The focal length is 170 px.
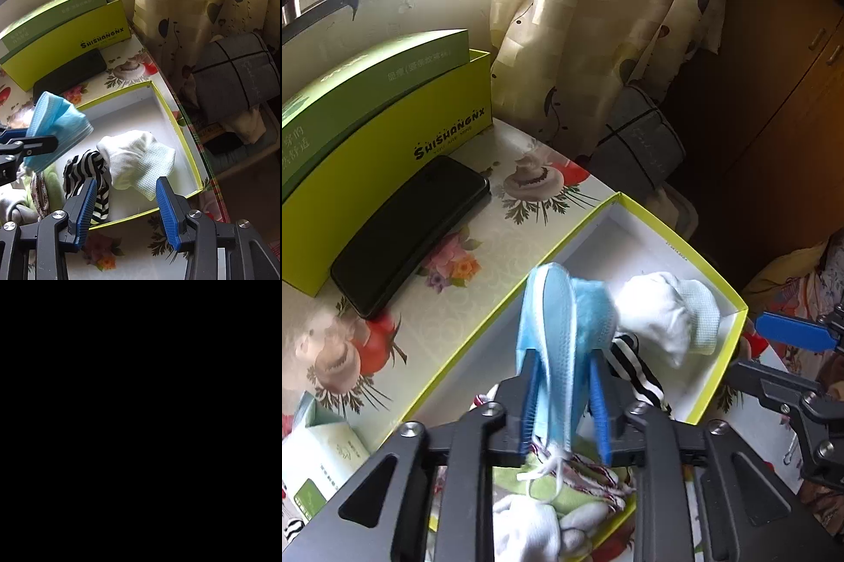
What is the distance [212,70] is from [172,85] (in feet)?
0.457

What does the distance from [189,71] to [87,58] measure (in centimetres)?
22.7

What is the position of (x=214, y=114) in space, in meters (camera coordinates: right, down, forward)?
(0.217, -0.071, 0.457)

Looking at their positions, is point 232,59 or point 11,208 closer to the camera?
point 11,208

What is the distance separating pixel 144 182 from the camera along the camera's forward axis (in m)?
0.170

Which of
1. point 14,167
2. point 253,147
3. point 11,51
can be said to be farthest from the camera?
point 253,147

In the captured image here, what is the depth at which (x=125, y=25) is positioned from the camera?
292mm

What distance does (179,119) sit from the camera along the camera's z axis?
222 millimetres

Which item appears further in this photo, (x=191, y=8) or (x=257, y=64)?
(x=257, y=64)

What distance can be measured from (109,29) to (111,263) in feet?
1.291

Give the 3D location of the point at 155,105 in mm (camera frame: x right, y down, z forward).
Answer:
(22, -48, 233)

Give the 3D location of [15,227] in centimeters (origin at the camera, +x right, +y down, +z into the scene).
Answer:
(-5.9, 4.4, 5.8)

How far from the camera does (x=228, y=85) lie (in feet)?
1.391

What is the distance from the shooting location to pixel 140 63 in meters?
0.282

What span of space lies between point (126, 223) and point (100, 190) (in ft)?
0.171

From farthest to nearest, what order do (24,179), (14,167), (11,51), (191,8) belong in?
(191,8), (11,51), (24,179), (14,167)

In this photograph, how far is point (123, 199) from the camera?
0.193 metres

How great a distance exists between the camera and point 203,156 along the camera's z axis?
20.2cm

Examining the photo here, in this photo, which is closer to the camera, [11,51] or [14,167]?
[14,167]

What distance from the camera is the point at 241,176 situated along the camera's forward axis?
21.10 inches

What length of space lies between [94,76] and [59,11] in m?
0.145

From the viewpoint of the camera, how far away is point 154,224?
7.14 inches

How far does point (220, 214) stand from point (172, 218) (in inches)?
4.99
